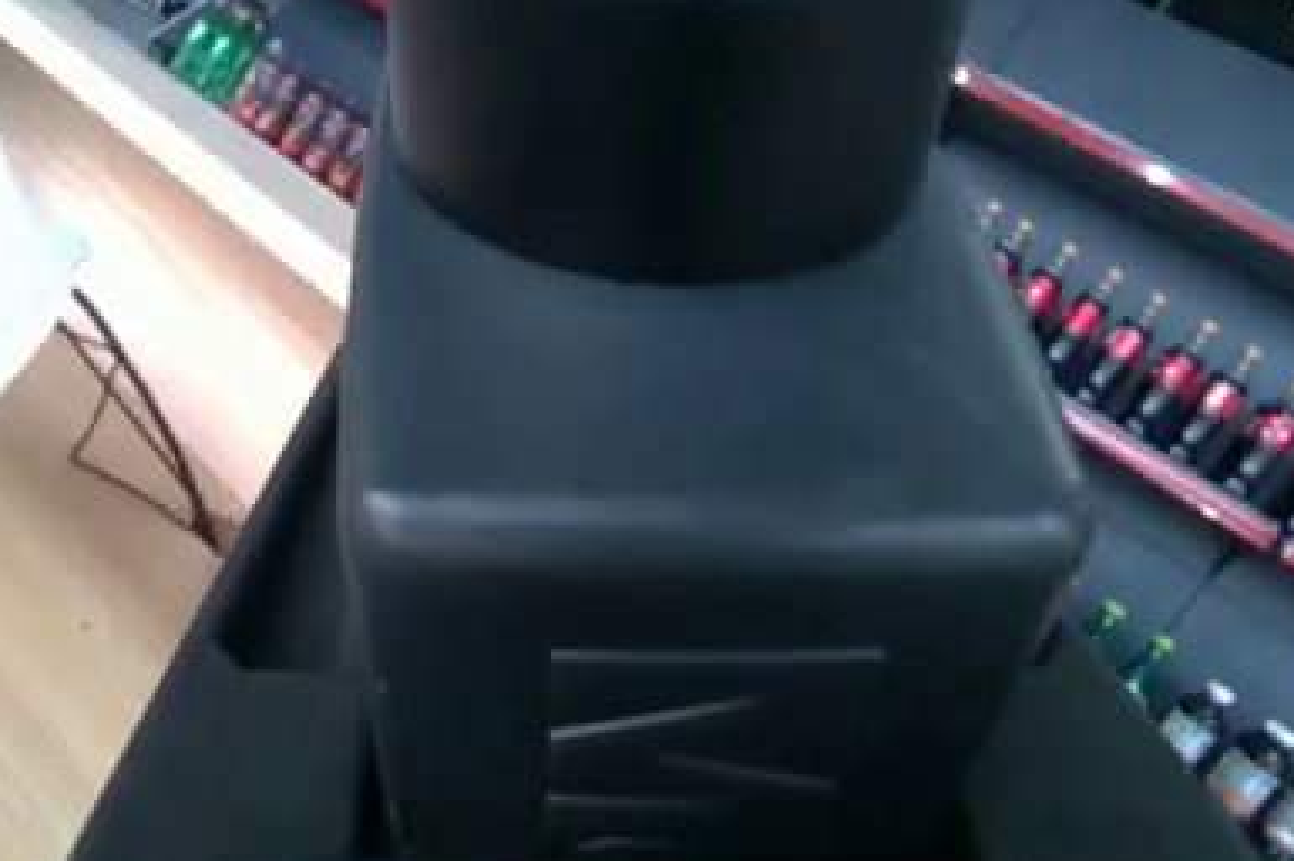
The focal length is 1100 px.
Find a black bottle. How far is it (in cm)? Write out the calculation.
Position in the image: (1171, 385)
Edge pixels: (1143, 435), (1203, 322)
Apparent size = √((1203 − 1143)² + (435 − 322)²) = 128 px
Physical size ≈ 19.5 cm
Distance from the camera = focal length × physical size / apparent size = 1100 × 19.5 / 128 = 167.6 cm
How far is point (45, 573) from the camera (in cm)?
45.3
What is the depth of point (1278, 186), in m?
1.58
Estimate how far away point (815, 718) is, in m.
0.06
